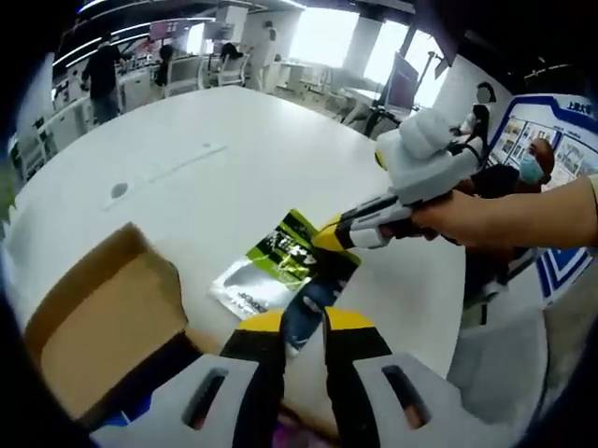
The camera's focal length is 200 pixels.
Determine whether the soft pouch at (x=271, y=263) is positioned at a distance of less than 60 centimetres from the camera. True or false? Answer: true
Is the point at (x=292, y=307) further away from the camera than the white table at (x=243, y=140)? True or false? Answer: false
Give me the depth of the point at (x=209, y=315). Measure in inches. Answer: 6.8 inches or so.
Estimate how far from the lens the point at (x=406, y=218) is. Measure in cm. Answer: 17.0 centimetres from the camera.
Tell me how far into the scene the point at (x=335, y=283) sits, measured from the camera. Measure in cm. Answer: I'd say 23.4 centimetres.
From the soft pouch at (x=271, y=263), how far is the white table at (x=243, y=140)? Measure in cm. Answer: My estimate is 31.8 centimetres.
